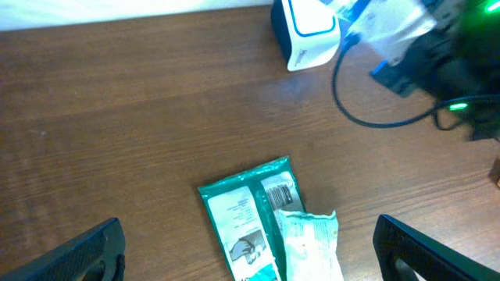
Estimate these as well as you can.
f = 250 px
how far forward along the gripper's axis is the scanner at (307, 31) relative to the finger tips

353 millimeters.

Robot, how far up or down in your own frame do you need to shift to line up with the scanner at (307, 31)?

Up by 53 millimeters.

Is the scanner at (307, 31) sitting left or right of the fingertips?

Right.

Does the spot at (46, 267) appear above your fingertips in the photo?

No.

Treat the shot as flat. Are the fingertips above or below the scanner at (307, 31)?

Below.

